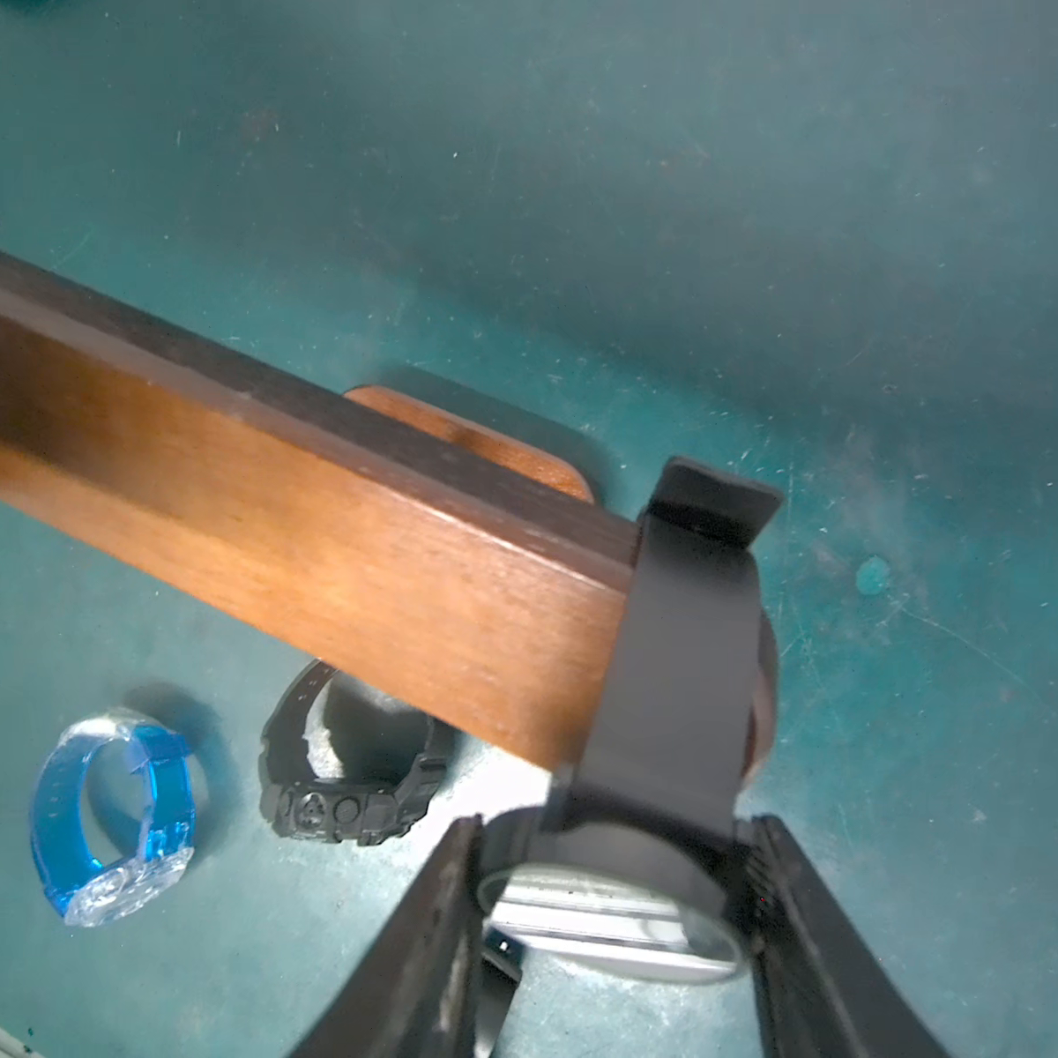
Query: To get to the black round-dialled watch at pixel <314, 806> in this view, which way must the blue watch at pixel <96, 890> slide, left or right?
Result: right
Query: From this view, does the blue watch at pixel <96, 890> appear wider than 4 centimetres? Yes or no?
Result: yes
